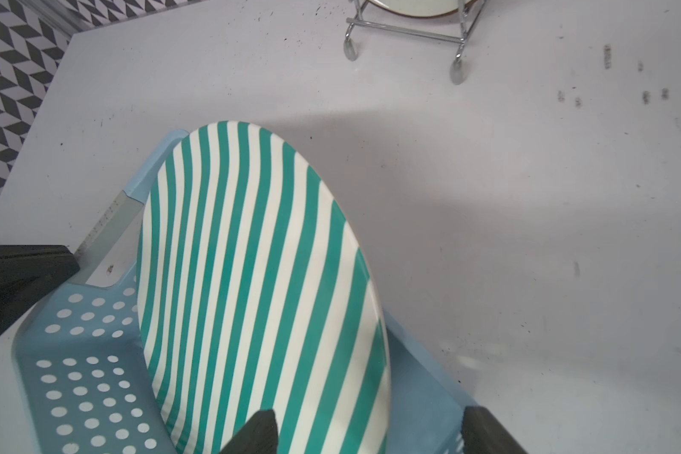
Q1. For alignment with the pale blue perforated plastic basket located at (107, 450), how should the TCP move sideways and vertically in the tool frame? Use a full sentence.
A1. For the TCP to aim directly at the pale blue perforated plastic basket located at (107, 450), the required in-plane correction is 17.0 cm to the left and 12.2 cm down.

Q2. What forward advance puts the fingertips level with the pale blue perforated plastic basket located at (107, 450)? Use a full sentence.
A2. The gripper's remaining advance to be level with the pale blue perforated plastic basket located at (107, 450) is 5.9 cm.

